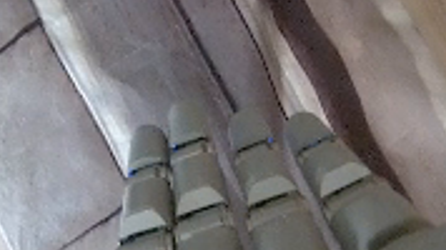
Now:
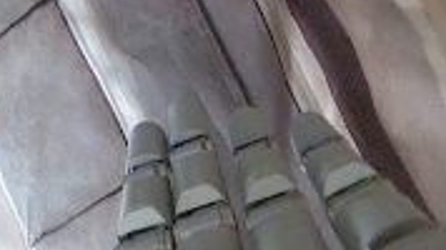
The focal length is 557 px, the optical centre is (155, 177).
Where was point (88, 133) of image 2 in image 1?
[80, 159]
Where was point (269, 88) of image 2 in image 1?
[261, 108]
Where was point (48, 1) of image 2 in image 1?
[35, 27]
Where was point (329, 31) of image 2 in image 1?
[319, 47]
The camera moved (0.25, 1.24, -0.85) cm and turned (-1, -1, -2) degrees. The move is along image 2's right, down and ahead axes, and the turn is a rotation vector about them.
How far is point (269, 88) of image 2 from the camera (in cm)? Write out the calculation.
In image 1: (261, 108)
Lens distortion: small, but non-square pixels can throw off triangulation
Estimated depth ≈ 54.2 cm
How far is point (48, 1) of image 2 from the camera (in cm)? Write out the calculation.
In image 1: (35, 27)
Lens distortion: small, but non-square pixels can throw off triangulation
Estimated depth ≈ 55.4 cm
